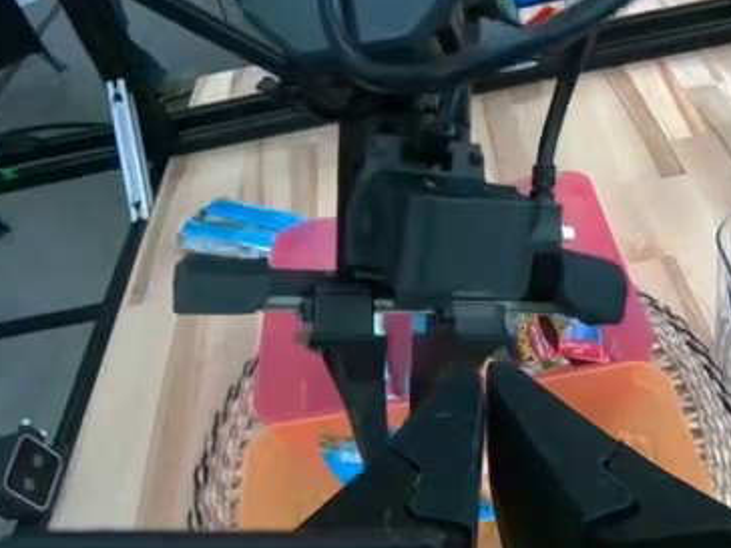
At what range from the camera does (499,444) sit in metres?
0.090

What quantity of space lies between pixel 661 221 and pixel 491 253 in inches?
15.37

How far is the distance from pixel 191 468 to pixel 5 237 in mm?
2174

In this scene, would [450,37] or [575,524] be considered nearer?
[575,524]

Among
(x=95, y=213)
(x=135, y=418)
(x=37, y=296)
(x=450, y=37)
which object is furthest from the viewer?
(x=95, y=213)

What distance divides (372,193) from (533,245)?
6.1 centimetres

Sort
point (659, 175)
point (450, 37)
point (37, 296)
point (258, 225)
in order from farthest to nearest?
1. point (37, 296)
2. point (258, 225)
3. point (659, 175)
4. point (450, 37)

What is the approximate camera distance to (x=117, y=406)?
1.800ft

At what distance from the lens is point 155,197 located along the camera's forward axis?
2.462 ft

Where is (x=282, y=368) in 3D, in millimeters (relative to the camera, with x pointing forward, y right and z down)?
(466, -57, 66)

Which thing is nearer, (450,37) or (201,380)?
(450,37)

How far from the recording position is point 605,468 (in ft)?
0.219

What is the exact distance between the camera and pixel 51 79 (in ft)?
10.442

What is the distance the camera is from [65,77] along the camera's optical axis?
10.317 feet

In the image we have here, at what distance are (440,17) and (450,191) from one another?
0.053 meters

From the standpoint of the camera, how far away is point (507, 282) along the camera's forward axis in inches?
8.52

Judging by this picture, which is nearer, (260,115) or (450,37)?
(450,37)

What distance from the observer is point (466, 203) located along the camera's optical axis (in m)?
0.207

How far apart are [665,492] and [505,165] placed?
0.604 meters

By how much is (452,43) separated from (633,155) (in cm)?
44.9

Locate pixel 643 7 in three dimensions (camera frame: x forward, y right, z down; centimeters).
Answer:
(76.6, 33.8, -32.5)

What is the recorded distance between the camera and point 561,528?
0.216 ft

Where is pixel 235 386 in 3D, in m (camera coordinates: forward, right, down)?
(0.528, -0.100, 0.089)
